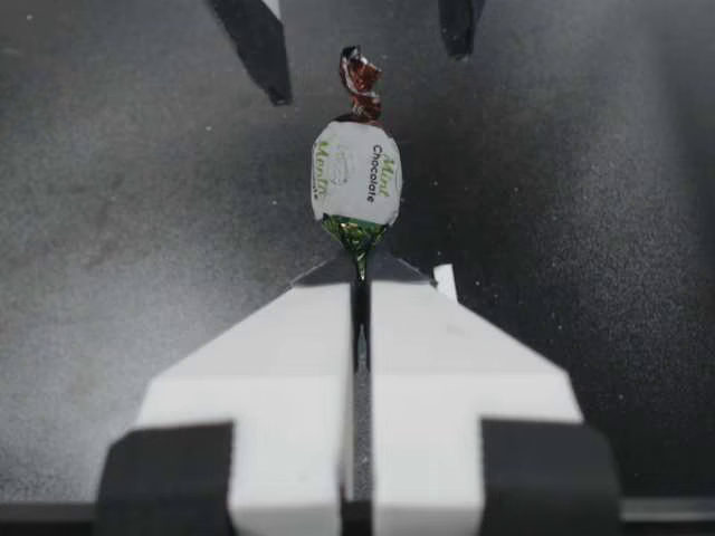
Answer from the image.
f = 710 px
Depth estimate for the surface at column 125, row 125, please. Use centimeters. 43.1 centimeters
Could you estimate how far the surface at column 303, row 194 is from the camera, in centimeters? 39.2 centimeters
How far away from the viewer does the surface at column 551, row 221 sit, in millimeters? 360 millimeters
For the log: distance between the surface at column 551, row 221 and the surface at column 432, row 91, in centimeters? 10.3 centimeters
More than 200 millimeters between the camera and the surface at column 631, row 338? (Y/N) Y
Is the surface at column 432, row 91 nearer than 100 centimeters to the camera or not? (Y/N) Y
